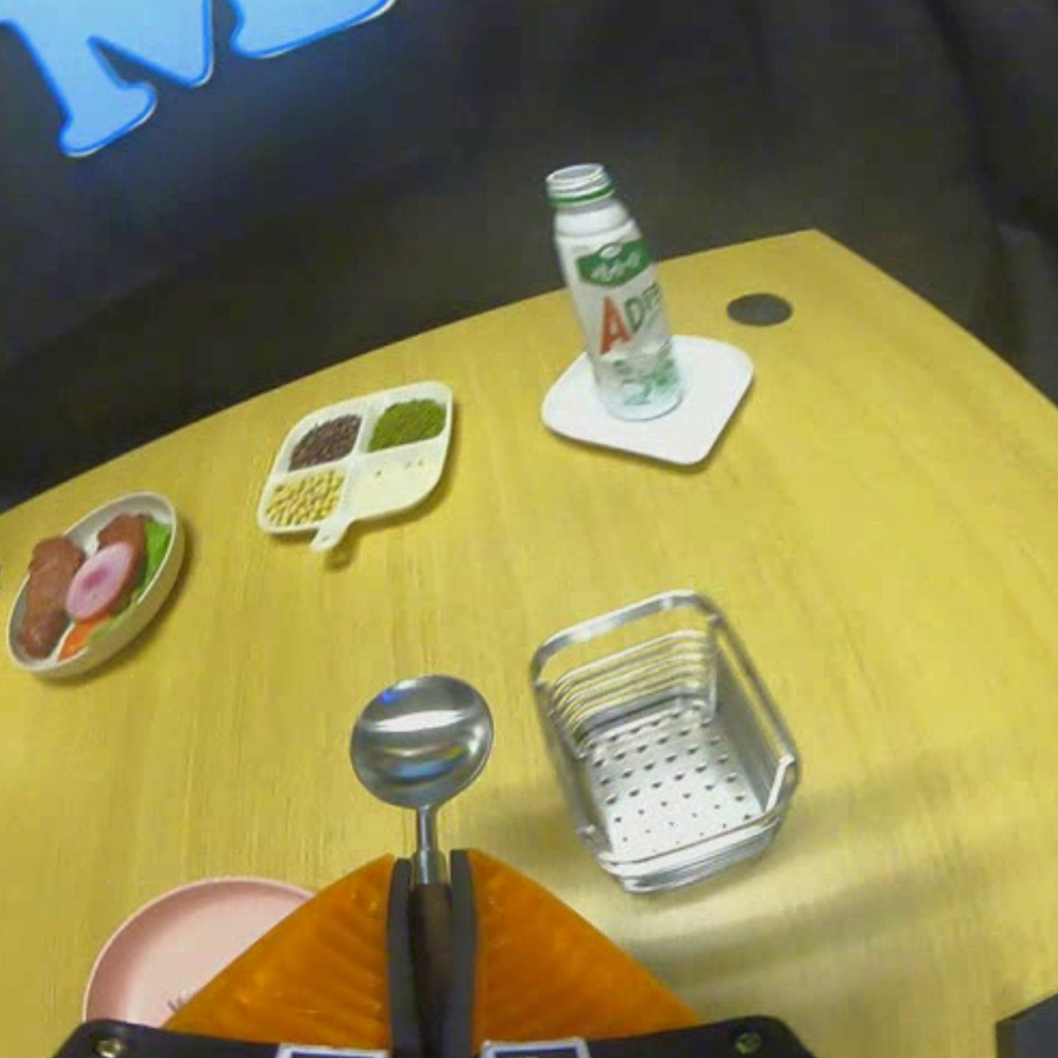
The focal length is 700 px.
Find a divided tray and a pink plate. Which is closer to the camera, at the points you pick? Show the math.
Divided tray: at (359, 458), depth ≈ 52.2 cm
Pink plate: at (183, 945), depth ≈ 28.8 cm
Depths: 28.8 < 52.2
Answer: pink plate
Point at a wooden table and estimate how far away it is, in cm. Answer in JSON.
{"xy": [977, 644], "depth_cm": 24.7}
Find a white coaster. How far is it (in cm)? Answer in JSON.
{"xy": [685, 428], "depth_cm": 42.1}
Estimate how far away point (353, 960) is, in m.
0.099
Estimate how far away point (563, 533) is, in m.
0.410
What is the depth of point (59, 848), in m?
0.374
